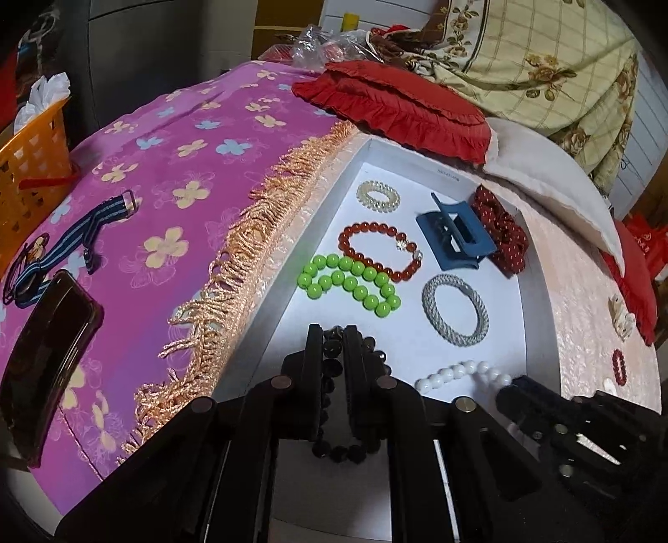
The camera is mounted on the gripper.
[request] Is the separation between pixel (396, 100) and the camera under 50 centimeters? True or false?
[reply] True
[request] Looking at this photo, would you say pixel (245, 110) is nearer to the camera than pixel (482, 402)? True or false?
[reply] False
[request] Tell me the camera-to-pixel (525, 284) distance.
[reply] ~20.4 centimeters
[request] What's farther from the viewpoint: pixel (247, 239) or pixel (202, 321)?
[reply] Pixel (247, 239)
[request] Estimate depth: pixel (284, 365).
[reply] ~9.5 centimeters
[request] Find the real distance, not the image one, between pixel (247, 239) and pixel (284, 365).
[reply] ~11.9 centimeters
